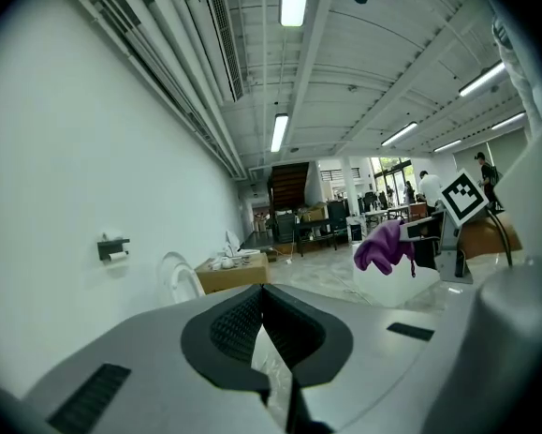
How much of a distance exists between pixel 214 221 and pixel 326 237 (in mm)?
2972

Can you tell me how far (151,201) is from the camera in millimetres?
939

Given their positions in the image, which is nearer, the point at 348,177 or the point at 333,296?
the point at 333,296

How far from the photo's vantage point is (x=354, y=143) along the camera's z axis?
376.6cm

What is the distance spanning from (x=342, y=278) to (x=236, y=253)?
199.7 cm

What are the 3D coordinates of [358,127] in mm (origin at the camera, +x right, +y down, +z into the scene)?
(2033, -2037, 2731)

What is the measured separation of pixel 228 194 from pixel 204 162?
5.004 feet

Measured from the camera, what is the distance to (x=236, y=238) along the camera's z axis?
3.205 metres

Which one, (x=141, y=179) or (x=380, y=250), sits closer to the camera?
(x=380, y=250)

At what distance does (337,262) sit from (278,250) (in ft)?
5.530

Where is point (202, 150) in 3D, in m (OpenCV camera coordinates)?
(-1.165, -1.155, 2.170)

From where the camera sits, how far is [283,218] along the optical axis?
163.61 inches

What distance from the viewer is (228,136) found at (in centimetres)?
210.8

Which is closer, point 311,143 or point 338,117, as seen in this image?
point 338,117

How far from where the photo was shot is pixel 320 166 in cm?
447.7

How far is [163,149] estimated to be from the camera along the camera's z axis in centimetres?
112.1

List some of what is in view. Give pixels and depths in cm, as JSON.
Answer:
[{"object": "purple cloth", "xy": [382, 245], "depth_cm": 21.7}]

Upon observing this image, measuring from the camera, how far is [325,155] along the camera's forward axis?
13.369 feet
